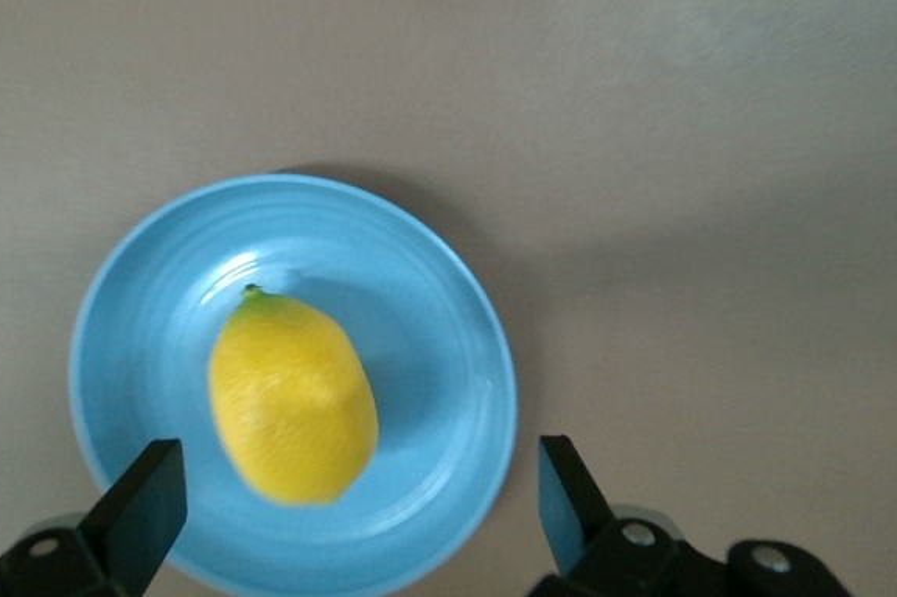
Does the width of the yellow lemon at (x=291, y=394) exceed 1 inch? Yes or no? Yes.
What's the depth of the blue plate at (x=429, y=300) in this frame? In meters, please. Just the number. 0.266
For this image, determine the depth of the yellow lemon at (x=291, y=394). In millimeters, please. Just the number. 224
